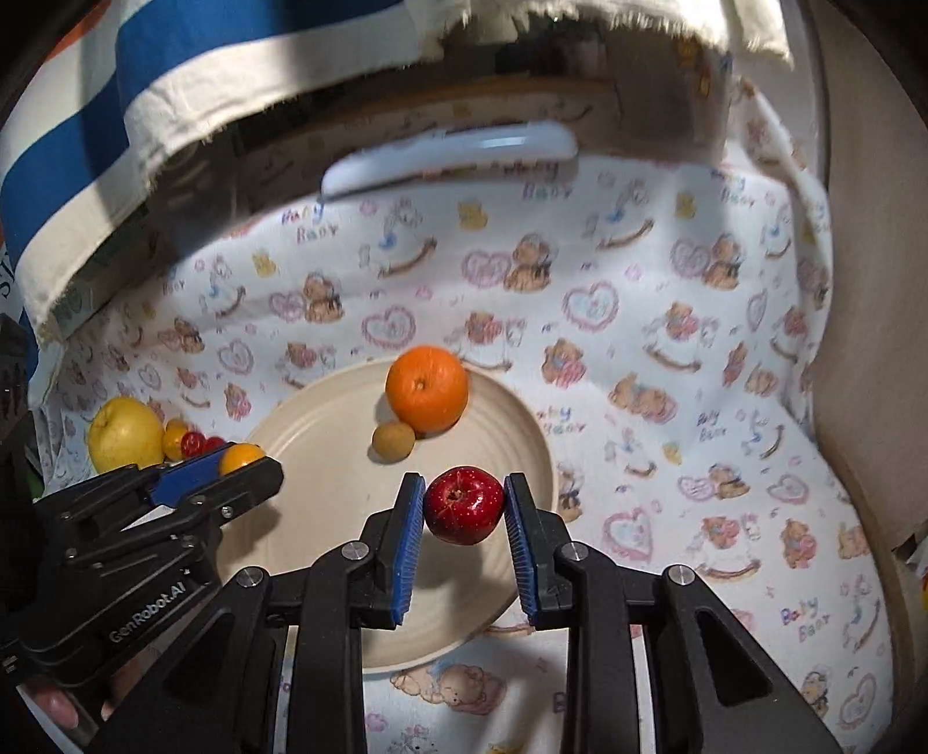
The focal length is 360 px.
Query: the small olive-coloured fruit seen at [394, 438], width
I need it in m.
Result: roughly 0.024 meters
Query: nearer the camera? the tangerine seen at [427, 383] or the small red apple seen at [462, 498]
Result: The small red apple is nearer.
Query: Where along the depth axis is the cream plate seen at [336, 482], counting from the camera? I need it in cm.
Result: Maybe 19.7 centimeters.
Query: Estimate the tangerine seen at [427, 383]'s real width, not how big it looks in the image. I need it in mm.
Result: Looks like 47 millimeters.
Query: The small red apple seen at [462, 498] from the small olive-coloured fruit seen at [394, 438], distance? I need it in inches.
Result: Roughly 3.7 inches in a straight line.
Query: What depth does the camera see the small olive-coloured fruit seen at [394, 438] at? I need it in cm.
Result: Looks like 19.4 centimeters.
